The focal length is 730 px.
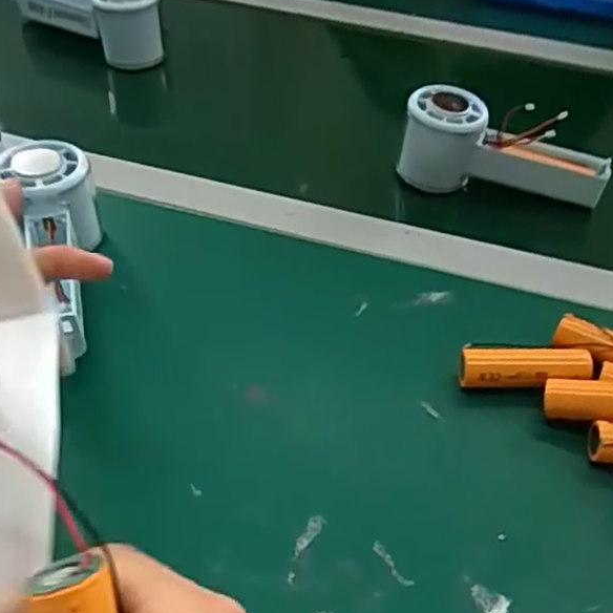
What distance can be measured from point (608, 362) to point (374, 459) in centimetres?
14.2

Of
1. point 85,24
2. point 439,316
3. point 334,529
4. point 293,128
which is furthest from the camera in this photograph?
point 293,128

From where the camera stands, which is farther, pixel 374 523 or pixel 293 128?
pixel 293 128

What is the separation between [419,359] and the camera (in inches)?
16.64

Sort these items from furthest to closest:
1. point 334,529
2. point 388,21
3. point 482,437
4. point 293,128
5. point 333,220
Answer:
1. point 293,128
2. point 388,21
3. point 333,220
4. point 482,437
5. point 334,529

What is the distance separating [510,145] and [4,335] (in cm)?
39.5

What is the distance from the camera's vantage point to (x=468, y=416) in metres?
0.40

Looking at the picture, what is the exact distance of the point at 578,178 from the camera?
20.61 inches

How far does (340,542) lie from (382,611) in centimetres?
3.9

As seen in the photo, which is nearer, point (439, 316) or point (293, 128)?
point (439, 316)

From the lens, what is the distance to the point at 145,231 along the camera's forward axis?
20.04 inches

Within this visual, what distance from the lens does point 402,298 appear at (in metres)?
0.46

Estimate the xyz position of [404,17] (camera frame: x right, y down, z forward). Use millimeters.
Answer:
(104, -301, 788)

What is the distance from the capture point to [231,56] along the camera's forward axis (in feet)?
3.10

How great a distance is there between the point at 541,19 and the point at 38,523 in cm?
79.4

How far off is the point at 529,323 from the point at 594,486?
11.3 centimetres

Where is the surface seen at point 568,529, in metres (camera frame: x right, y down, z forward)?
(0.128, 0.109, 0.347)

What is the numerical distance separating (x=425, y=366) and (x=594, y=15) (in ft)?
1.89

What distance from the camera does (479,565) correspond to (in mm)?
332

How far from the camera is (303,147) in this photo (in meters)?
1.16

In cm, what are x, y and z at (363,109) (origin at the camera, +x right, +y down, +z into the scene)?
(8.2, -27.6, 105.7)

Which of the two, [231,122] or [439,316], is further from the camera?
[231,122]

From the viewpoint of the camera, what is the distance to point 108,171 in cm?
56.5
